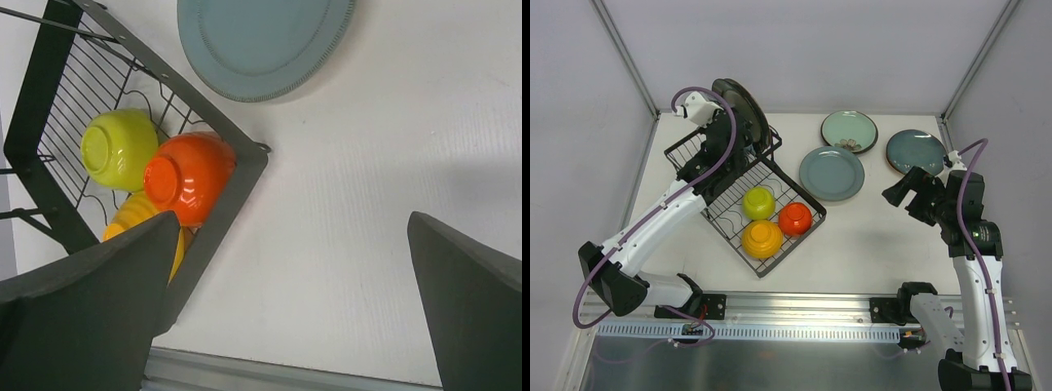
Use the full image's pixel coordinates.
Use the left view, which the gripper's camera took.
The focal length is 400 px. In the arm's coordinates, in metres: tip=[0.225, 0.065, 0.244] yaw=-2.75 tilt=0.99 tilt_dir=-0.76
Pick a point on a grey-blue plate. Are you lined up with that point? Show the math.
Grey-blue plate: pixel (266, 4)
Going straight down, the gripper lands at: (432, 189)
Error right in the image ≈ -0.157 m
Error up in the image ≈ 0.186 m
Image right, in the arm's axes = (cos(yaw), sin(yaw)) = (cos(-2.75), sin(-2.75)) = (-0.924, -0.382)
Image up, in the arm's axes = (-sin(yaw), cos(yaw)) = (0.382, -0.924)
Move = error right × image right + error up × image up = -0.157 × (-0.924, -0.382) + 0.186 × (0.382, -0.924) = (0.216, -0.112) m
New position = tip + move = (0.225, 0.065) + (0.216, -0.112) = (0.441, -0.047) m
Length of the move = √(0.216² + (-0.112)²) = 0.243 m
Lined up (within 0.02 m)? 0.243 ≥ 0.02, so no
